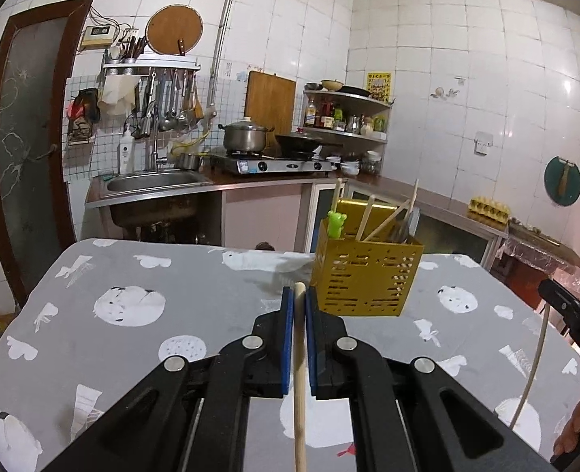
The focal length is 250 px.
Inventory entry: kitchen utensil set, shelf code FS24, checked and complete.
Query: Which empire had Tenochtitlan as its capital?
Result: Tenochtitlan was the capital of the Aztec Empire.
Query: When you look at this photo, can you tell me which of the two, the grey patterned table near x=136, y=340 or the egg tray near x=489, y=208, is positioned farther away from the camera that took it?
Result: the egg tray
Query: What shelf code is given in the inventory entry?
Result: FS24
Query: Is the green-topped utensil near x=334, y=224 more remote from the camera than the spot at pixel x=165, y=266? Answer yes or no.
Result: no
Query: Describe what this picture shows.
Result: A kitchen with white tiled walls, a sink, a stove and hanging utensils is seen beyond a grey surface with a yellow container of utensils on it.
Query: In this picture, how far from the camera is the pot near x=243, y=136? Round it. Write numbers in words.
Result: fifty inches
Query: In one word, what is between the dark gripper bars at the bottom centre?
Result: Stick
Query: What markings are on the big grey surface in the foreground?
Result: white blotches and shapes
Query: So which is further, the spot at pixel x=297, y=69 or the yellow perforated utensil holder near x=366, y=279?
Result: the spot at pixel x=297, y=69
